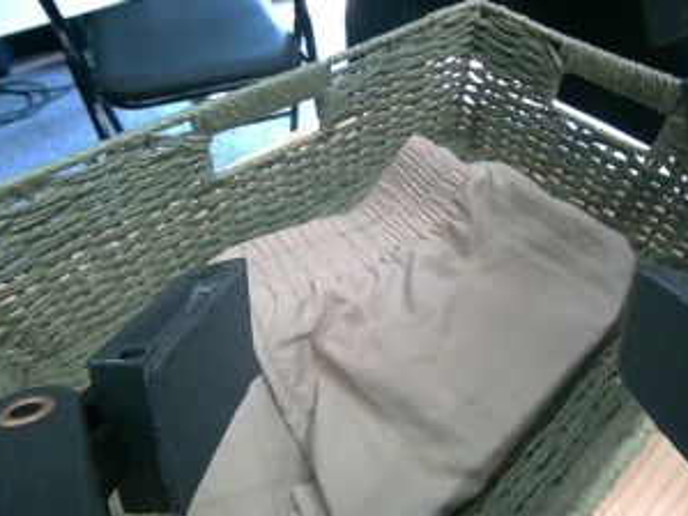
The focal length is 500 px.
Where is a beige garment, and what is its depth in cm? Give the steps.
Pixel: (440, 296)
Edge pixels: (235, 248), (500, 459)
Size in pixels = sqrt((500 - 235)**2 + (459 - 248)**2) = 339 px
Physical size ~ 18.1 cm
Depth = focal length * physical size / size in pixels = 500 * 18.1 / 339 = 26.7 cm
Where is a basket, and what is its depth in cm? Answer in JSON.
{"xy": [44, 256], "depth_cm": 25.4}
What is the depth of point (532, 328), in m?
0.30
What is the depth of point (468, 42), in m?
0.39
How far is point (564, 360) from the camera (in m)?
0.28
